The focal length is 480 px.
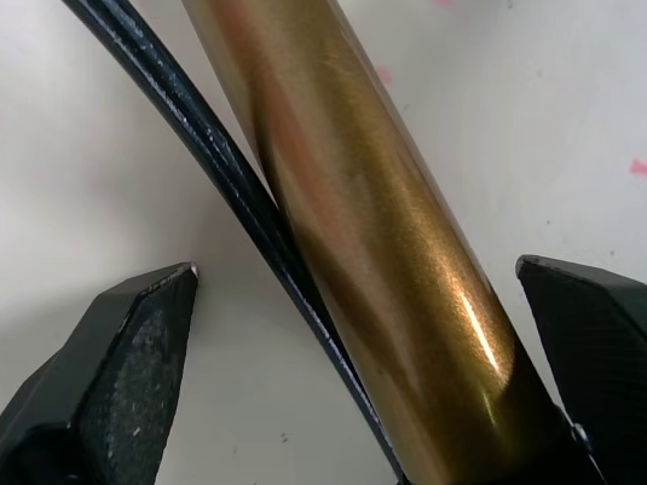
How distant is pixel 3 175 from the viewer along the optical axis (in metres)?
0.10

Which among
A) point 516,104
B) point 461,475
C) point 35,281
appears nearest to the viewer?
point 461,475

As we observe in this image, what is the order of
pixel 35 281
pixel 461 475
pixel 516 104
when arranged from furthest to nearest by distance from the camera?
1. pixel 516 104
2. pixel 35 281
3. pixel 461 475

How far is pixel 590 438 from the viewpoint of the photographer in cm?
8.2

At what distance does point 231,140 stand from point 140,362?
41mm

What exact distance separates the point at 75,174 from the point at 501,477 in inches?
4.05

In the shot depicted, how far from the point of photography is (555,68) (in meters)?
0.15

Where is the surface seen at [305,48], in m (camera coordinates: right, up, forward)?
(-0.003, 0.035, 0.084)

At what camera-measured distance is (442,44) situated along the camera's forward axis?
14.3 centimetres

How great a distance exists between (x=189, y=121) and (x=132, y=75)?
1.2 cm

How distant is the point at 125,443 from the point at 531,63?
15.0cm

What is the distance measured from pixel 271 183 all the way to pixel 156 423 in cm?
4.5

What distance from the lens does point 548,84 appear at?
0.15 metres

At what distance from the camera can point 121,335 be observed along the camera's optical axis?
0.07 metres

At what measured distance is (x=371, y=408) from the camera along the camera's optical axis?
0.09 m

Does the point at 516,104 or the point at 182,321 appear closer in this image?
the point at 182,321

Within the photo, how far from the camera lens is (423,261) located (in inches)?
3.03

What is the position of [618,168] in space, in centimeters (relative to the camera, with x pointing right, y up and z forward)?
(9.1, 2.3, 14.6)

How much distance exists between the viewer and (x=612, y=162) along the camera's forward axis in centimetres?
14.6

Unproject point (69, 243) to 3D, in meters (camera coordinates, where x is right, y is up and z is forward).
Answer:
(-0.056, 0.000, 0.104)

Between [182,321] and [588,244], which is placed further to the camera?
[588,244]

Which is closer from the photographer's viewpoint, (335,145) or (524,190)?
(335,145)

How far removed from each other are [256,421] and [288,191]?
4.9 centimetres
